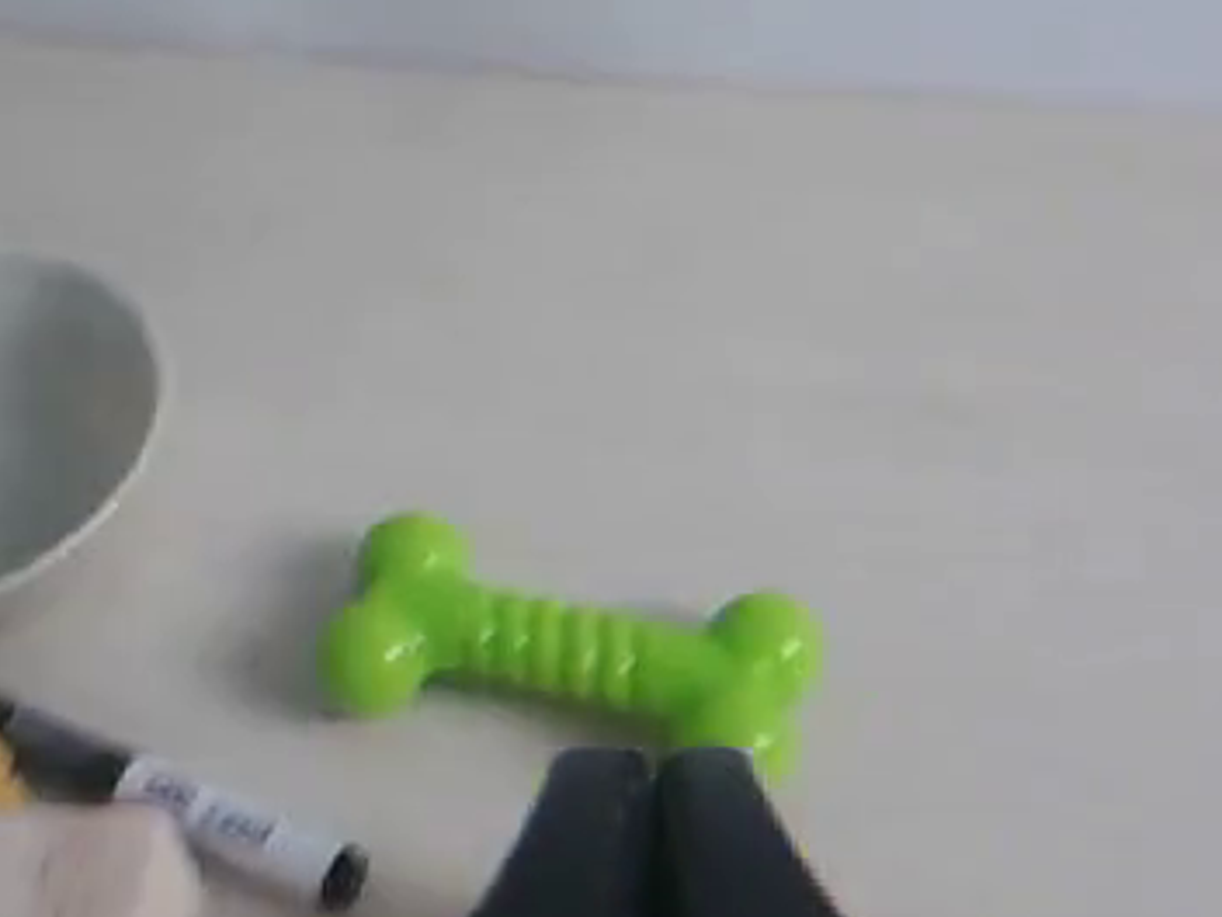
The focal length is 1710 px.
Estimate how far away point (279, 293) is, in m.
0.58
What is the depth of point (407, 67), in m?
0.65
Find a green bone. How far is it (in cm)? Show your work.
Location: (567, 644)
Opposite edges: (342, 608), (812, 680)
Span in the image = √((812 - 342)² + (680 - 608)²) = 475 px
True span ≈ 12.9 cm
Distance = focal length × true span / span in the image = 1710 × 12.9 / 475 = 46.4 cm
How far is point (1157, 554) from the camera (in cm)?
49.6
